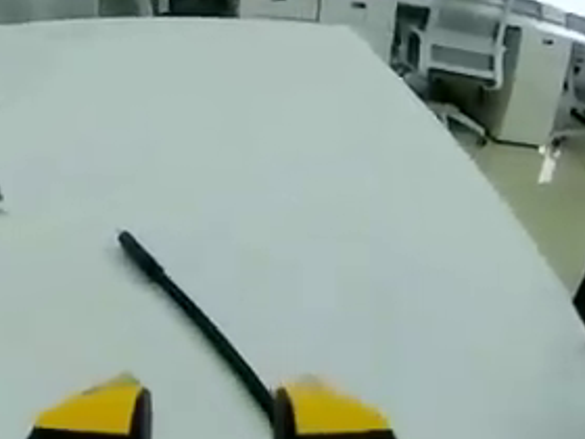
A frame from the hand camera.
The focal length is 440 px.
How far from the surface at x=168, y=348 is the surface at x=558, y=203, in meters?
2.372 meters

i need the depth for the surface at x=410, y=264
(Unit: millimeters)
231 millimeters

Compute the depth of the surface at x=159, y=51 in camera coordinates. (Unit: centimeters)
57.0 centimeters

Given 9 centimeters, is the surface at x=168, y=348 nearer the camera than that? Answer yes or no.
No

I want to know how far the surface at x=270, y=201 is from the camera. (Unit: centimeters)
26.8 centimeters

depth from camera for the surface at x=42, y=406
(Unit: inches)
5.2 inches

